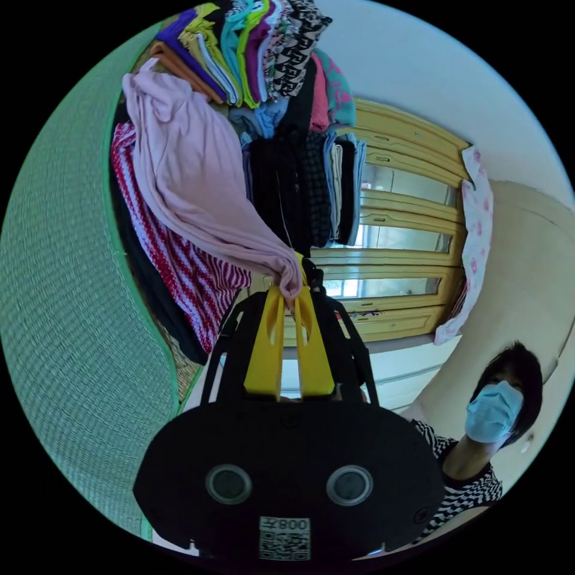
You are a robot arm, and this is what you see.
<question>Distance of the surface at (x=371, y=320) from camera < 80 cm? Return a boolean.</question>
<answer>False</answer>
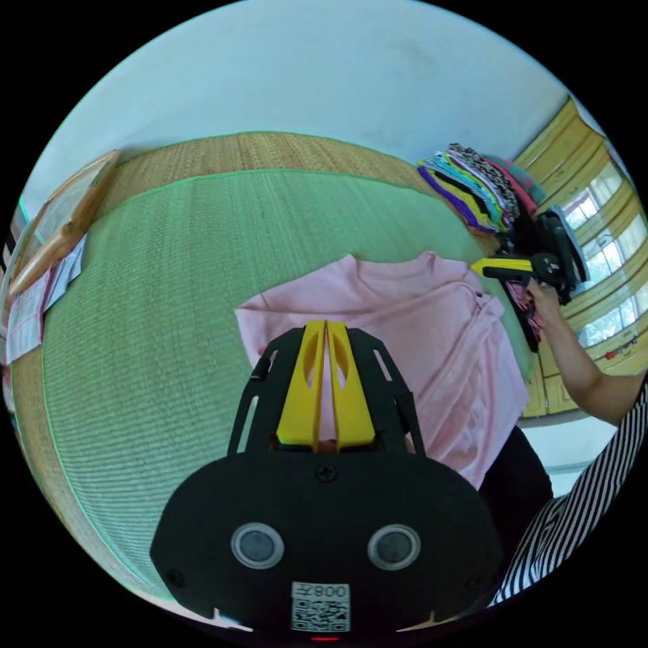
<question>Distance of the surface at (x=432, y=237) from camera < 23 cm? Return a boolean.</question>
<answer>False</answer>
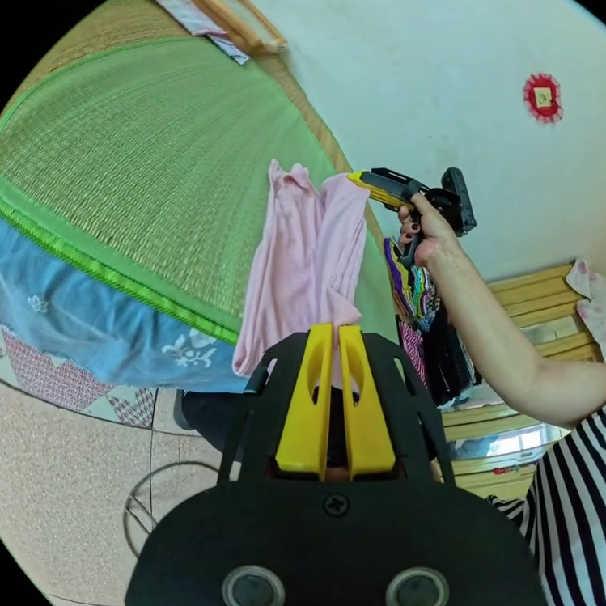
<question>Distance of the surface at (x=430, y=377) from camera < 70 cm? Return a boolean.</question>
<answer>False</answer>
